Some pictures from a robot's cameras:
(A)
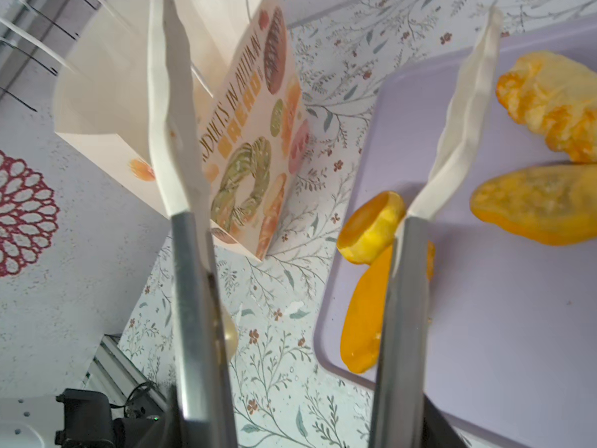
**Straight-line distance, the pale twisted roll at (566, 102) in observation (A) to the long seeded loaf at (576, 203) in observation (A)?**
7.7 cm

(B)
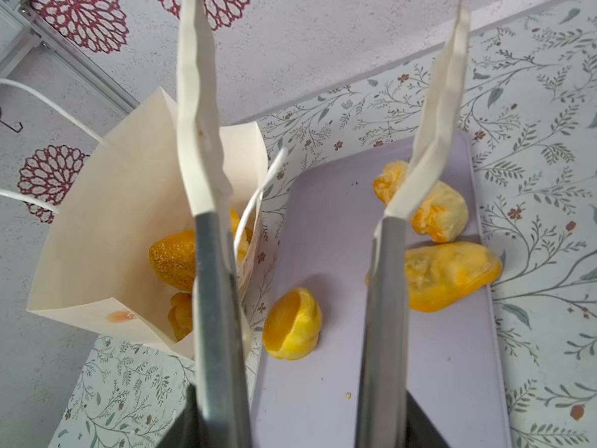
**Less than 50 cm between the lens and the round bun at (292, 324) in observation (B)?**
yep

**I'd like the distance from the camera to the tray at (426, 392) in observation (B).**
31.7 cm

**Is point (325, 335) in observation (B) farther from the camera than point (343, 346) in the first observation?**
yep

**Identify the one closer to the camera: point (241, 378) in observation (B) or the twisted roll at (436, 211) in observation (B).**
point (241, 378) in observation (B)

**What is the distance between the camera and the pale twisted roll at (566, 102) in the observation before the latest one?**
26.1 cm

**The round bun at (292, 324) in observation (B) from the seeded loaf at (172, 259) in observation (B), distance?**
15.5 cm

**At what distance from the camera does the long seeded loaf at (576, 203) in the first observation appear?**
24.6 cm

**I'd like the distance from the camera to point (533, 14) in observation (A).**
37.6 cm

